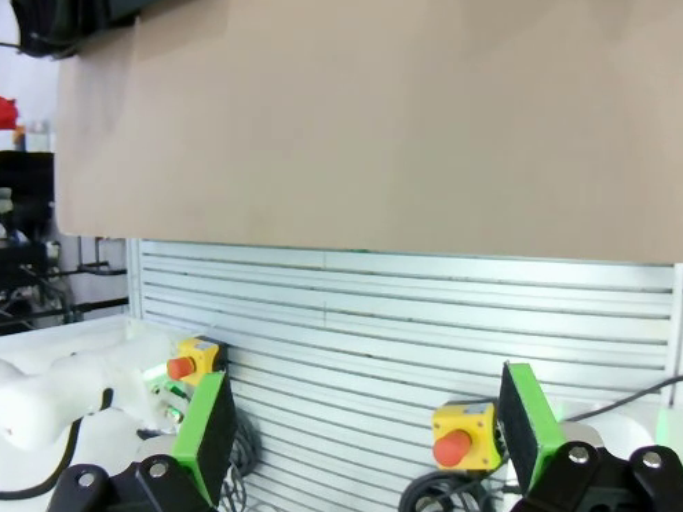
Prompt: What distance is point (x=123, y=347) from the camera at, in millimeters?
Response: around 887 millimeters

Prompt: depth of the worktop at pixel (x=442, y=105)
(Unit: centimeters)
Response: around 46.6 centimeters

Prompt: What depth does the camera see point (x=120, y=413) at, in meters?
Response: around 1.101 meters

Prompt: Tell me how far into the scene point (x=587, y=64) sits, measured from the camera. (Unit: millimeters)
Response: around 384 millimeters

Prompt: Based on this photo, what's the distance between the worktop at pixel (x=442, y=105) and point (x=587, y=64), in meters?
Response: around 0.146 meters

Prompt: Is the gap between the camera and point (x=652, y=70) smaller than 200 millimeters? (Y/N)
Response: N

